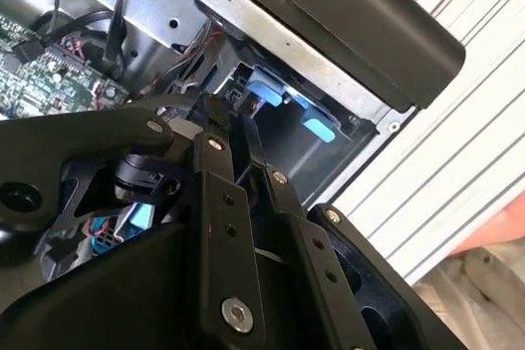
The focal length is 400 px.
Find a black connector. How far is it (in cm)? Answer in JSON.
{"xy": [29, 50], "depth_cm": 27.0}
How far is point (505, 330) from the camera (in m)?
0.556
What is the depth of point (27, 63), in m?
0.275
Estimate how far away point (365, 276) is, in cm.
10.1
